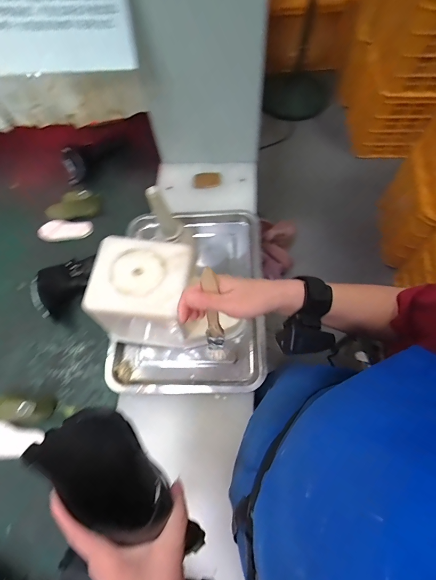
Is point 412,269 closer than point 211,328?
No

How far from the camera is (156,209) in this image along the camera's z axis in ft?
1.820

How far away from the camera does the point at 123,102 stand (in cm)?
69.7

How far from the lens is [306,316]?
1.193 ft

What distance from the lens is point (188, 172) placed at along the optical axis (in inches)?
29.68

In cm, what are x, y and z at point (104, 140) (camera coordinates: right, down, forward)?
(-32.4, -42.9, 87.7)

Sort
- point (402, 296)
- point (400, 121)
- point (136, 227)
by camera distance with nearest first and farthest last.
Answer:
point (402, 296)
point (136, 227)
point (400, 121)

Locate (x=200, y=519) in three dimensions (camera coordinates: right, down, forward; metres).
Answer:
(-0.027, 0.351, 0.469)

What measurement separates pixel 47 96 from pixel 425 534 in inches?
35.48

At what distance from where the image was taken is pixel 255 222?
0.675 metres

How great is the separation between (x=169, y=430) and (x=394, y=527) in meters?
0.416

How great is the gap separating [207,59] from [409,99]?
1.794 m

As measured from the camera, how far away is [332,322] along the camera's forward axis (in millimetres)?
382

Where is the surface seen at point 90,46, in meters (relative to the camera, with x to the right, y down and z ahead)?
(-0.205, -0.391, 0.492)

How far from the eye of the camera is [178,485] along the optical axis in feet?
0.917

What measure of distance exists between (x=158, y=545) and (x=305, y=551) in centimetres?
12.1

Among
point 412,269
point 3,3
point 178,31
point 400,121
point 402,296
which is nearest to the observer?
point 402,296

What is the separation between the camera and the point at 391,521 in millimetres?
173

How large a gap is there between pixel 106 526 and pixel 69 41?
0.643 m

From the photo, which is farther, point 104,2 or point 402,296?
point 104,2

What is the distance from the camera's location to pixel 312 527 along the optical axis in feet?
0.667

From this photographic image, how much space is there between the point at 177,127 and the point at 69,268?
0.408 meters

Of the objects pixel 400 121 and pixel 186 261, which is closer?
pixel 186 261
